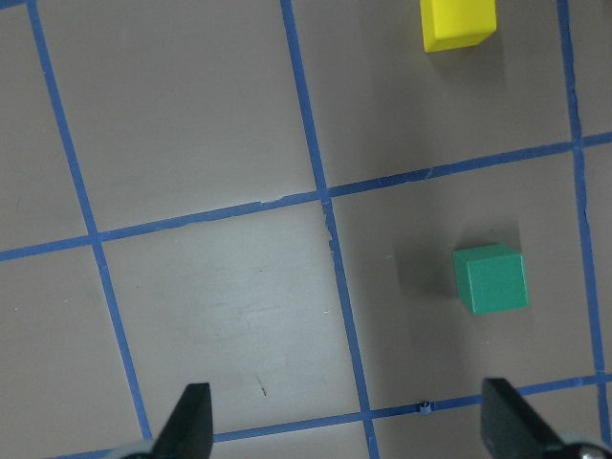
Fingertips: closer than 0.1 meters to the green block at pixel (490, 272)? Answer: no
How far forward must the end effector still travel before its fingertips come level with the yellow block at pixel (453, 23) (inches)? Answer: Something like 8.7 inches.
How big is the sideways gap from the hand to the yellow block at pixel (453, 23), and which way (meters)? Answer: 0.103 meters right, approximately.
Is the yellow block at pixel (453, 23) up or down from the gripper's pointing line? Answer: Move the gripper up.
